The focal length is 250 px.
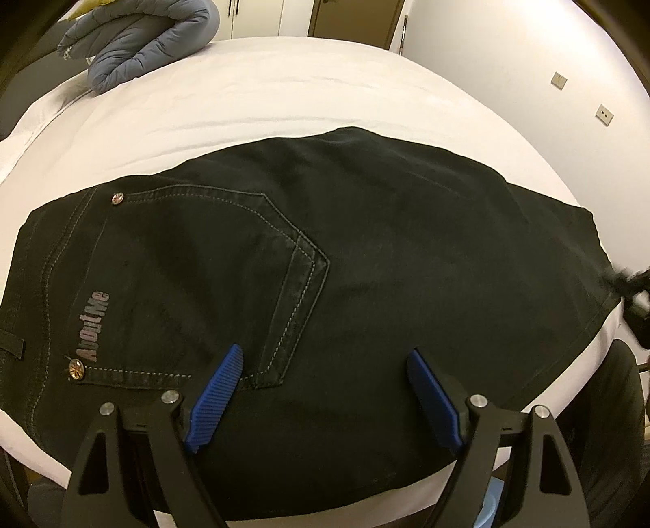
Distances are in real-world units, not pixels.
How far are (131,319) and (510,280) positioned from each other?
0.270 meters

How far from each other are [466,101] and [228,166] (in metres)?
0.703

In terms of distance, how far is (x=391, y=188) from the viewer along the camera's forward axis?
0.631ft

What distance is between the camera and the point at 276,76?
13.58 inches

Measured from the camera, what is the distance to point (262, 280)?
14.4 centimetres

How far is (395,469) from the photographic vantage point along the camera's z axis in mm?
98

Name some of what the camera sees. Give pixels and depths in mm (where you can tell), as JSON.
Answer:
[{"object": "folded blue-grey quilt", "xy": [137, 36]}, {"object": "white bed", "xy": [284, 89], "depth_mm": 308}]

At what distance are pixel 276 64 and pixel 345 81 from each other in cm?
17.5

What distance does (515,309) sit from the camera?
0.156 m

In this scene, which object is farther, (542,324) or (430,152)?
(430,152)

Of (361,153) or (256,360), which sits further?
(361,153)

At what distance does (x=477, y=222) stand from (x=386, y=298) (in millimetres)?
124

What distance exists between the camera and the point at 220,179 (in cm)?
17.0

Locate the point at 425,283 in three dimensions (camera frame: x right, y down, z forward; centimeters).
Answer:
(6.4, 0.4, 15.7)

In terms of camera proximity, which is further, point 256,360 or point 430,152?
point 430,152

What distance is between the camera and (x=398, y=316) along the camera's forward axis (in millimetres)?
144

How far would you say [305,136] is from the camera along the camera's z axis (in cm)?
24.0

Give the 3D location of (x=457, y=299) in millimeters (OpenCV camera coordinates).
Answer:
(87, 15, 154)
